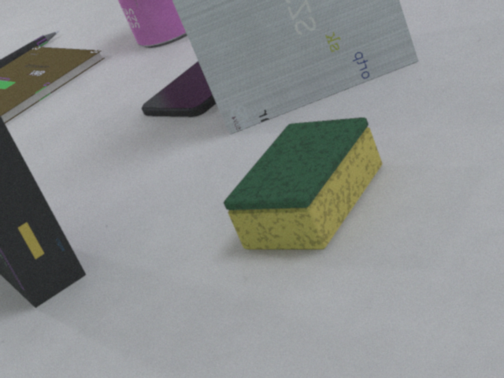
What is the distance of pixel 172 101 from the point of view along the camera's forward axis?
84.3 centimetres

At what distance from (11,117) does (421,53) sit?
42.2 centimetres

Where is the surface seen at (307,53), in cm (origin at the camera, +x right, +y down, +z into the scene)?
(4.0, -9.8, 74.0)

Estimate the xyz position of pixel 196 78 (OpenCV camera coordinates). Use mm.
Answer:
(-47, -94, 868)

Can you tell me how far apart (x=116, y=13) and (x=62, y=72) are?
17.5cm

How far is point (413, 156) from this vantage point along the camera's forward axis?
63.4cm

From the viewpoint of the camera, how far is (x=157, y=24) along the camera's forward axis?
3.248ft

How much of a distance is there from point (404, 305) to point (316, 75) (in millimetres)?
280

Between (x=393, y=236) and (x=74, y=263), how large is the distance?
21.0 cm

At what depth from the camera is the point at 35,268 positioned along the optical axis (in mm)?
638

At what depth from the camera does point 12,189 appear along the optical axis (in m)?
0.618

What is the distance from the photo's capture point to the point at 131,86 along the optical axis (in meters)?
0.938

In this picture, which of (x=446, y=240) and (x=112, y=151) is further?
(x=112, y=151)

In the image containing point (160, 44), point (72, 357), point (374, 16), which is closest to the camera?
point (72, 357)

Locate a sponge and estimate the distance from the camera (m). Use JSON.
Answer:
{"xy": [304, 185], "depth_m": 0.576}

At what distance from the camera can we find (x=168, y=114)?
0.835m

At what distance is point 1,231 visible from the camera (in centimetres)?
62.1

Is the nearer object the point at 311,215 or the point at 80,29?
the point at 311,215
